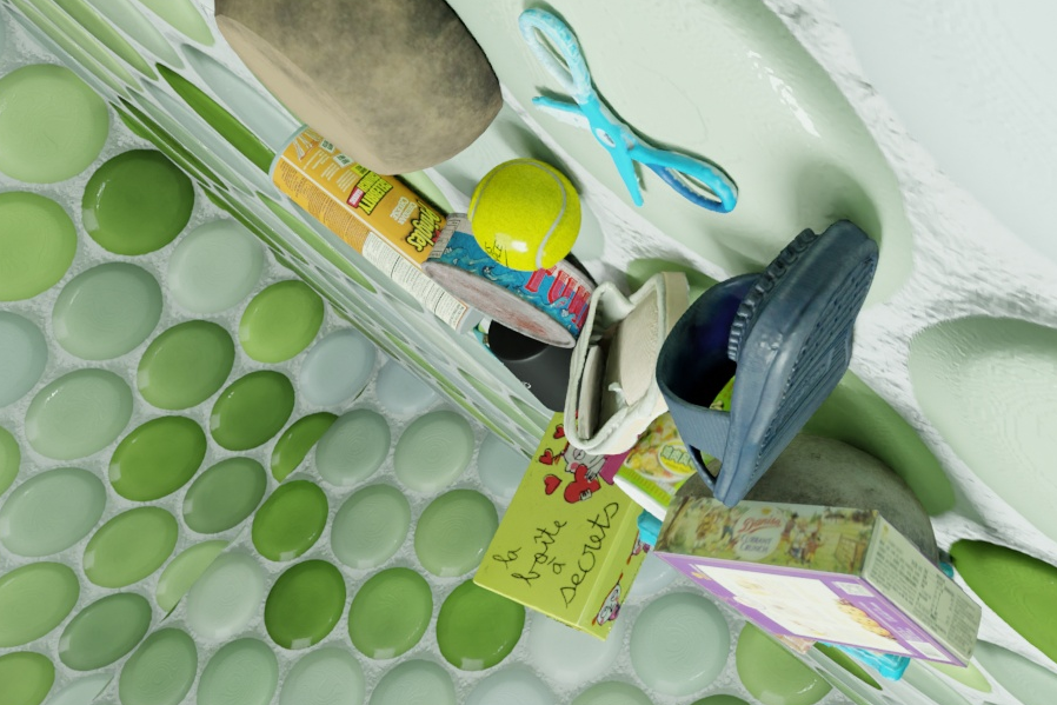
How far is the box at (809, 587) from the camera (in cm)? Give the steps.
Edges: (642, 523), (970, 650)
Actual size parallel to the image plane ≈ 27.5 cm
Size in the image = √((970 − 642)² + (650 − 523)²) = 352 px
Focal length ≈ 1080 px
Depth = focal length × actual size / size in the image = 1080 × 27.5 / 352 = 84.4 cm
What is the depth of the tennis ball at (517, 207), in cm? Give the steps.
Edges: (467, 214), (581, 214)
Actual size parallel to the image plane ≈ 6.7 cm
Size in the image = 581 − 467 = 114 px
Depth = focal length × actual size / size in the image = 1080 × 6.7 / 114 = 63.5 cm
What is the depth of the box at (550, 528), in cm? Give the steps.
Edges: (560, 415), (479, 586)
Actual size parallel to the image plane ≈ 17.6 cm
Size in the image = √((560 − 479)² + (586 − 415)²) = 189 px
Depth = focal length × actual size / size in the image = 1080 × 17.6 / 189 = 100.6 cm
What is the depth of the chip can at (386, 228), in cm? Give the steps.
Edges: (276, 154), (479, 319)
Actual size parallel to the image plane ≈ 23.4 cm
Size in the image = √((479 − 276)² + (319 − 154)²) = 262 px
Depth = focal length × actual size / size in the image = 1080 × 23.4 / 262 = 96.5 cm
